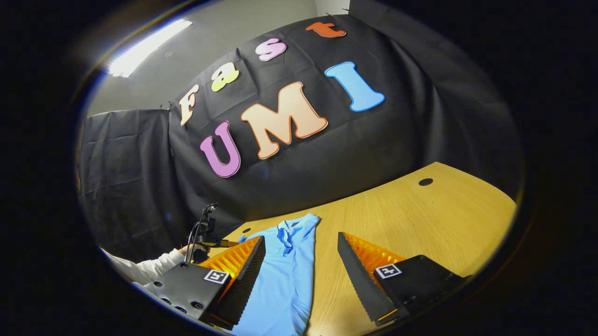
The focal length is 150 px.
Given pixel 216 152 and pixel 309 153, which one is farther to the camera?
pixel 216 152

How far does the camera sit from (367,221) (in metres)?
0.38

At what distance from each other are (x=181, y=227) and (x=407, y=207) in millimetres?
1194

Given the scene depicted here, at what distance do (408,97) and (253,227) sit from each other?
3.427 ft

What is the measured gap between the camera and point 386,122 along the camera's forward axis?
51.5 cm

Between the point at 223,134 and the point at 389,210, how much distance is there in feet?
2.77

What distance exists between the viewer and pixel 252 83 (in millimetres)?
660

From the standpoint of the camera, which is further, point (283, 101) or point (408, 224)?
point (283, 101)

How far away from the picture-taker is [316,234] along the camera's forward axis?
0.44 m

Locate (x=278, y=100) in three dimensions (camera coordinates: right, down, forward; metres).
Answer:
(-0.095, -0.384, 0.634)

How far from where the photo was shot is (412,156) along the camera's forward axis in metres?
0.52

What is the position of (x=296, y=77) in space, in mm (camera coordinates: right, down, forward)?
(-12, -521, 592)

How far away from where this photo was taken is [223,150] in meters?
0.73

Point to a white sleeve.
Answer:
(140, 269)

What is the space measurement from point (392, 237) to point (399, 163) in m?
0.41

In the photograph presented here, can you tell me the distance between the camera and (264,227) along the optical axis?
66.8 centimetres

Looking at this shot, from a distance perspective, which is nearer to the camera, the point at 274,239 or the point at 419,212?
the point at 419,212

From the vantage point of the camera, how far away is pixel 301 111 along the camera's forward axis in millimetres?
614
